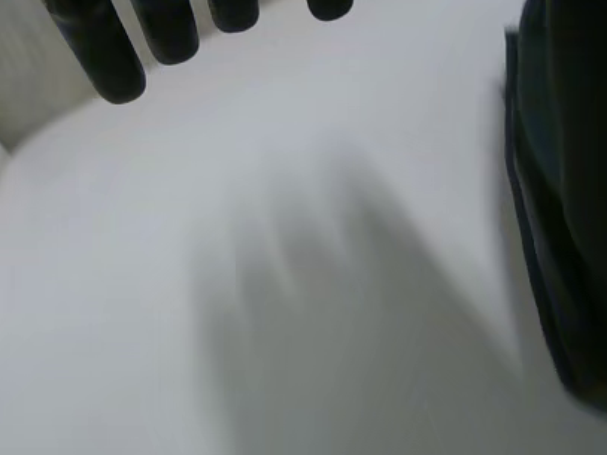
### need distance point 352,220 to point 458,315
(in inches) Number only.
3.1

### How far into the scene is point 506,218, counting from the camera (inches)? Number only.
10.6

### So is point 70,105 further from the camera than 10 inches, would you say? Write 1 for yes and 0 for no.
1

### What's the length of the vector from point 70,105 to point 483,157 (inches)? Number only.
18.0

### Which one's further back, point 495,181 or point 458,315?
point 495,181

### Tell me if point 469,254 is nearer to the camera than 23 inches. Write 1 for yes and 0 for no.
1

